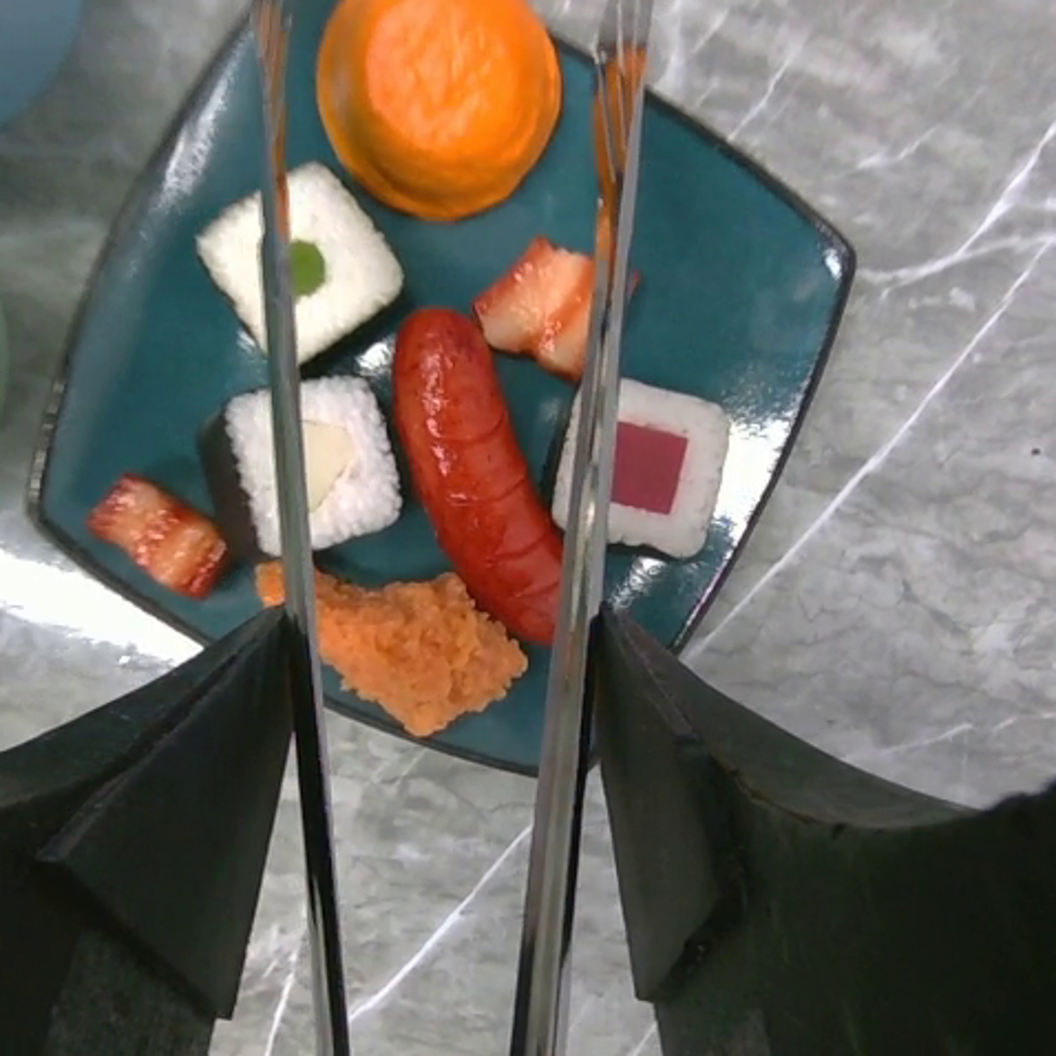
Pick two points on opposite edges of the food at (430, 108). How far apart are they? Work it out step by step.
True size ≈ 6.0 cm
Opposite edges: (319, 108), (560, 108)
Size in pixels = 560 - 319 = 241 px
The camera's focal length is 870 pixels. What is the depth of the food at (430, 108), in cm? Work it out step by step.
Depth = focal length · true size / size in pixels = 870 · 6.0 / 241 = 21.7 cm
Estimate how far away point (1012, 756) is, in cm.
27.8
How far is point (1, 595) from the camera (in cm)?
24.8
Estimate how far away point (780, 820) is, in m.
0.061
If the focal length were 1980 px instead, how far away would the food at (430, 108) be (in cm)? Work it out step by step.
Depth = focal length · true size / size in pixels = 1980 · 6.0 / 241 = 49.3 cm
